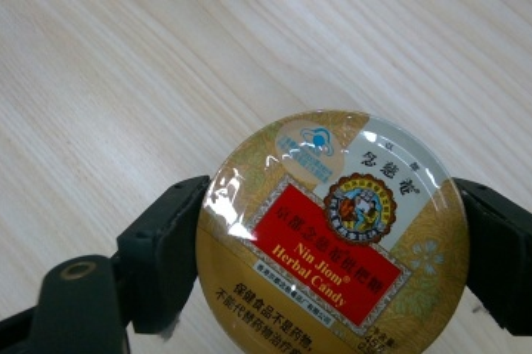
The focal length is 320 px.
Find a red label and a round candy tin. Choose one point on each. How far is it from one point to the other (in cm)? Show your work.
Red label: pixel (343, 269), depth ≈ 7.1 cm
Round candy tin: pixel (331, 238), depth ≈ 7.1 cm
Offset in the image plane ≈ 0.7 cm
Depth offset = 7.1 − 7.1 = 0.0 cm
Total distance = √(offset in the image plane² + depth offset²) = √(0.7² + 0.0²) = 0.7 cm
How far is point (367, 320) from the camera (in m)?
0.07
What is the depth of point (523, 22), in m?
0.17
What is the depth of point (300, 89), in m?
0.16
